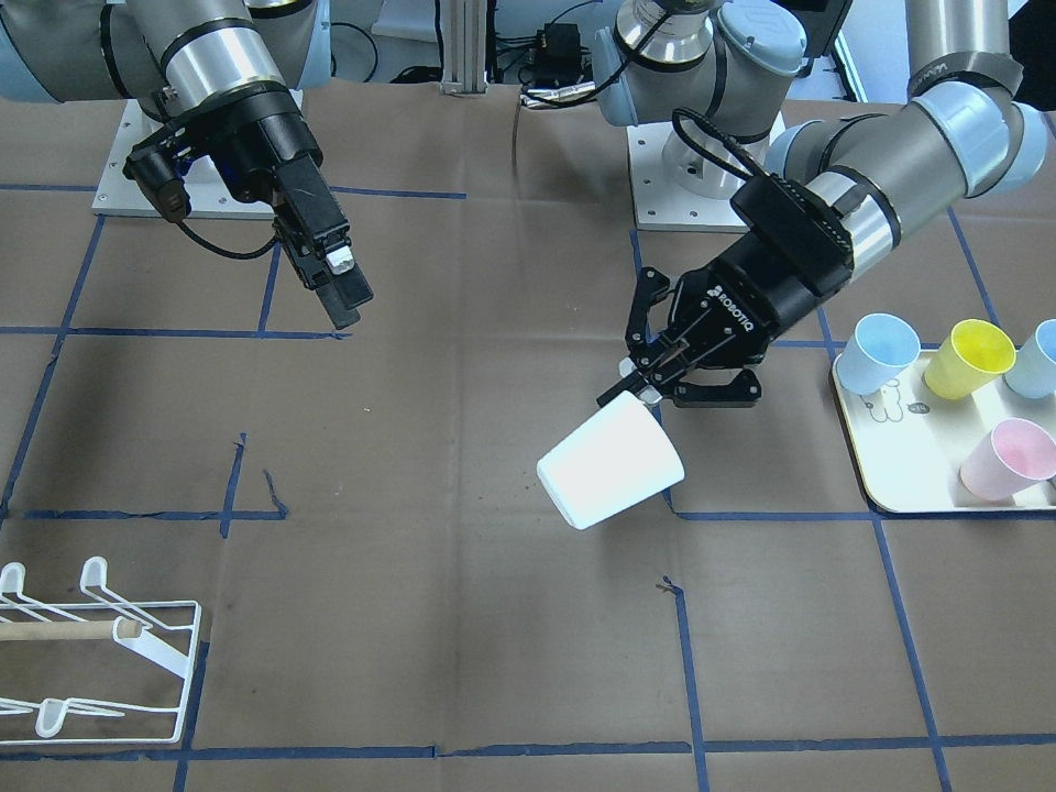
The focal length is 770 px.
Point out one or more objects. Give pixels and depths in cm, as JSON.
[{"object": "yellow cup", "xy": [972, 354], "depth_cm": 94.1}, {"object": "aluminium frame post", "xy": [465, 23], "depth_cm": 109.4}, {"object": "pink cup", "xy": [1016, 454], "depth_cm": 88.1}]
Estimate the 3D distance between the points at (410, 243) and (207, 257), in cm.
26.8
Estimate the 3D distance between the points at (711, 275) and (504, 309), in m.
0.473
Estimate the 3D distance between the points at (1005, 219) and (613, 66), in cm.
65.1
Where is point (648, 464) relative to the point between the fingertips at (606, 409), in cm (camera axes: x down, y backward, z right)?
3.7, 2.9, 2.5
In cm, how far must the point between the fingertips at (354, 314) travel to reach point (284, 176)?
11.7
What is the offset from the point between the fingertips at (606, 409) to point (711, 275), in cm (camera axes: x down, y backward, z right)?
-9.6, 0.7, 7.4
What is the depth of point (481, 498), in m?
0.863
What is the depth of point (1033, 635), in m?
0.820
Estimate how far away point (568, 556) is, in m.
0.837
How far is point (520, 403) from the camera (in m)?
0.927
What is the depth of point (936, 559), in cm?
85.8
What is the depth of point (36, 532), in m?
0.822
